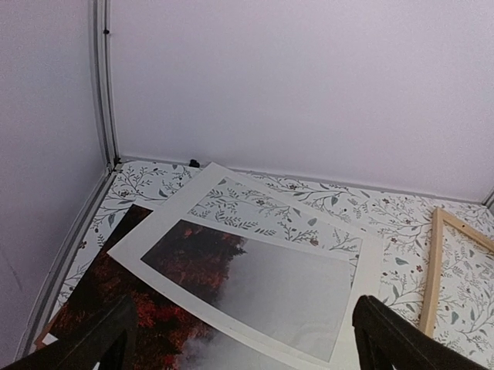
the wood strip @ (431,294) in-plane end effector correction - Right 33cm, then down 25cm
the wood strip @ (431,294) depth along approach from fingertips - 17cm
